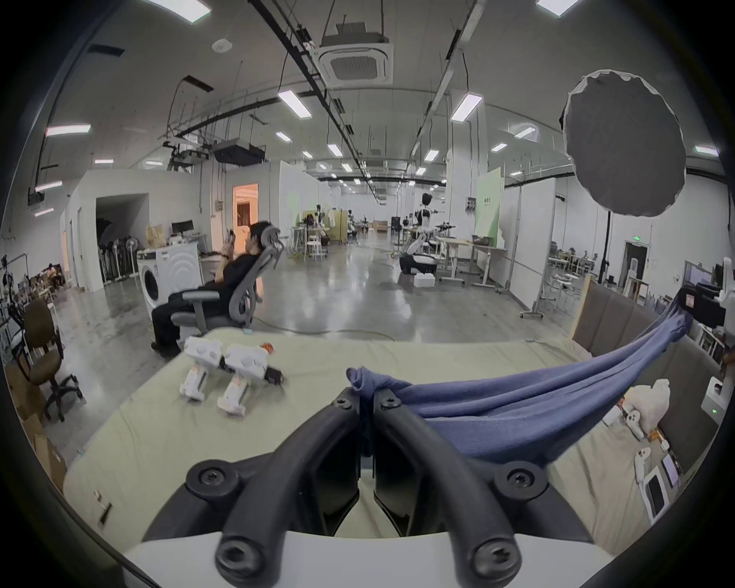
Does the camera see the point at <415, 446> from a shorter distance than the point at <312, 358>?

Yes

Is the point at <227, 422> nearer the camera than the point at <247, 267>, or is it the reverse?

The point at <227, 422>

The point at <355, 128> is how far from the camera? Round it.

579 cm

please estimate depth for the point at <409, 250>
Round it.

400 cm

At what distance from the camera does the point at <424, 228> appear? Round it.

373 cm

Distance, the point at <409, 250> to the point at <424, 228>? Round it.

50 cm

